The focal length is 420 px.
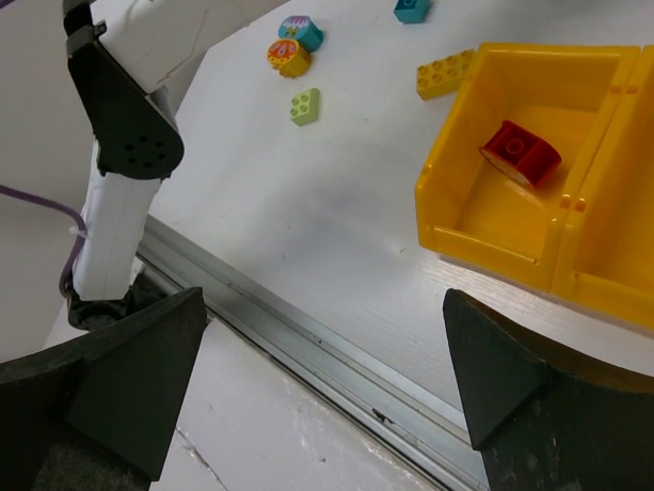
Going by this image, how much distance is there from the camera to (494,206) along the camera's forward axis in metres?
0.384

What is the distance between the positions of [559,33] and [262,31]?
1.533 ft

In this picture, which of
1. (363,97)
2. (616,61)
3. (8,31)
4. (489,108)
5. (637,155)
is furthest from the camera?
(8,31)

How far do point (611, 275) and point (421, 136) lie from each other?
231mm

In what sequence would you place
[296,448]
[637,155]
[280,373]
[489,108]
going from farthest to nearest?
1. [280,373]
2. [296,448]
3. [489,108]
4. [637,155]

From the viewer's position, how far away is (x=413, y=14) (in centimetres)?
48.8

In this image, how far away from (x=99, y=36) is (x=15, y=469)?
0.295 m

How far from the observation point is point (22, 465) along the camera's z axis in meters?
0.068

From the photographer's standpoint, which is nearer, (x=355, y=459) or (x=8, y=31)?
(x=355, y=459)

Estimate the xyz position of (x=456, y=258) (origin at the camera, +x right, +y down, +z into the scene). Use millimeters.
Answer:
(122, 13, 394)

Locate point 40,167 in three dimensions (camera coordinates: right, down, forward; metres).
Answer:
(-0.481, -0.131, 0.708)

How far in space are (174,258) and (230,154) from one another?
0.186 meters

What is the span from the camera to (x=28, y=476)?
70 mm

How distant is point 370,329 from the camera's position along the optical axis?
0.428 meters

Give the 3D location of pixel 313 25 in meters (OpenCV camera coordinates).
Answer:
(-0.019, -0.308, 0.582)

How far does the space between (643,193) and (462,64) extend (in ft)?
0.697

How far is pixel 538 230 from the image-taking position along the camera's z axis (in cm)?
35.5

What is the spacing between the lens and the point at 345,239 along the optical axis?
1.563 ft

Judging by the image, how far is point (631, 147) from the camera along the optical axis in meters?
0.294

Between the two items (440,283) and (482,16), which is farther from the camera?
(482,16)

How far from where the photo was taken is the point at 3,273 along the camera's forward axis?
719 millimetres

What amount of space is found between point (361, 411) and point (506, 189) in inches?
10.07

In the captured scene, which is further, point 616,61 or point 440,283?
point 440,283
